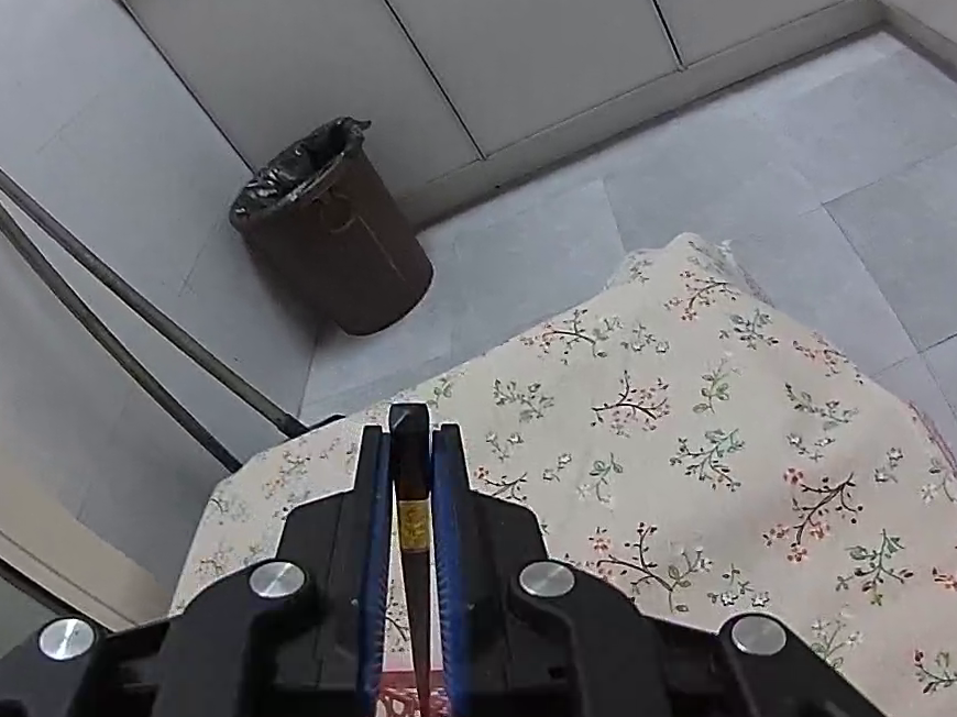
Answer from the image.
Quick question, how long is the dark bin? 37.0 centimetres.
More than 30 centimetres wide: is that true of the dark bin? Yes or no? No.
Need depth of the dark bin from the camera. 103.9 centimetres.
